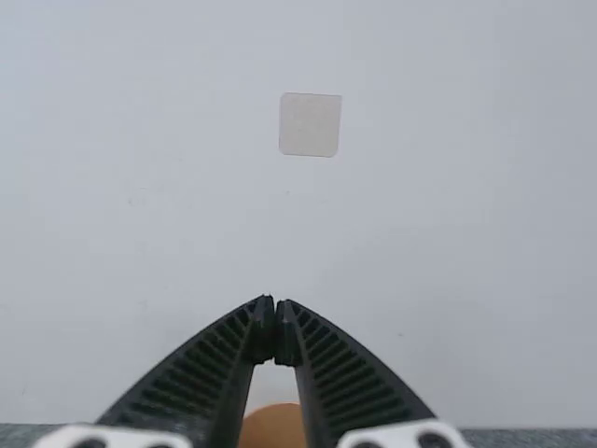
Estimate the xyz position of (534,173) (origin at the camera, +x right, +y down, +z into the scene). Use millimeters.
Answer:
(216, -49, 402)

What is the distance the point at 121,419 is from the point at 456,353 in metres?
0.453

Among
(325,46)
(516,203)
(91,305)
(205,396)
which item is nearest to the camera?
(205,396)

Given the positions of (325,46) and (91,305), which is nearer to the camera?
(325,46)

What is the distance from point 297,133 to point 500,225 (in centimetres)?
22.0

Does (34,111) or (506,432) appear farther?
(506,432)

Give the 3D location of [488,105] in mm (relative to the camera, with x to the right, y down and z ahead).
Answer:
(163, -108, 383)

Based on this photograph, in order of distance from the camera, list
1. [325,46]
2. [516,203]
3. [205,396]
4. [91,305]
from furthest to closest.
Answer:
1. [91,305]
2. [516,203]
3. [325,46]
4. [205,396]

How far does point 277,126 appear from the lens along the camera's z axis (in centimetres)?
39.4

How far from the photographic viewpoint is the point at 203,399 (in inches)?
3.37

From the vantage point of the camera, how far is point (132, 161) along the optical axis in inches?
16.10

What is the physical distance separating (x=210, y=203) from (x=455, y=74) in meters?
0.259

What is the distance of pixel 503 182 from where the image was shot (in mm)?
405

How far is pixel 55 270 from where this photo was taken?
1.486ft

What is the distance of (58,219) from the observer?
432 mm

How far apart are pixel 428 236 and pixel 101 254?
34.0 centimetres

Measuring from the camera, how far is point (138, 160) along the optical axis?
16.08 inches

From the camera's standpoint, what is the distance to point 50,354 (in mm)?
492

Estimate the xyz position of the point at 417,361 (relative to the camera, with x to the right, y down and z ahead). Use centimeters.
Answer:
(12.3, 15.5, 47.6)

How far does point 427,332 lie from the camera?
0.462 metres

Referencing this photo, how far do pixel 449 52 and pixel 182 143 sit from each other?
10.07 inches

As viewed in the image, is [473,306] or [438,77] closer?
[438,77]

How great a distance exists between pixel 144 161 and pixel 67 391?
1.023 ft
